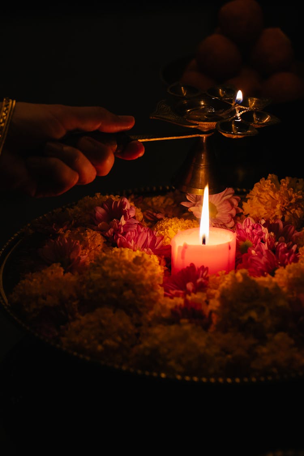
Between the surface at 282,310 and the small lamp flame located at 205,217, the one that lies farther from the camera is the small lamp flame located at 205,217.
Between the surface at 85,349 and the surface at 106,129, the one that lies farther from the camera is the surface at 106,129.
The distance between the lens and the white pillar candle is 25.8 inches.
